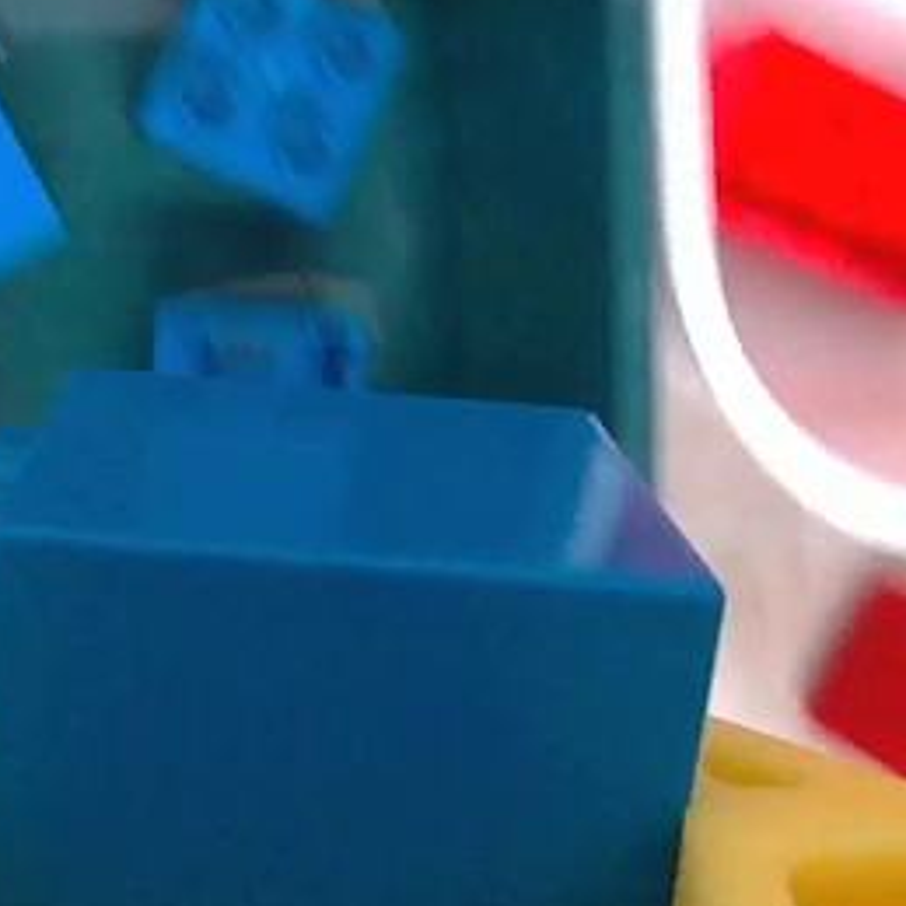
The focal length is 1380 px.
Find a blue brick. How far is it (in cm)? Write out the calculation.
Pixel: (274, 75)
Opposite edges: (172, 33), (373, 130)
Span in pixels = sqrt((373 - 172)**2 + (130 - 33)**2) = 223 px
True span ~ 3.5 cm
Depth = focal length * true span / span in pixels = 1380 * 3.5 / 223 = 21.7 cm
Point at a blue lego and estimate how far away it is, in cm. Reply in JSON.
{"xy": [337, 669], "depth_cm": 6.9}
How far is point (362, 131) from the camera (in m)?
0.230
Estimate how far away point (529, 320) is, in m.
0.200
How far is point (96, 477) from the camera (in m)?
0.076
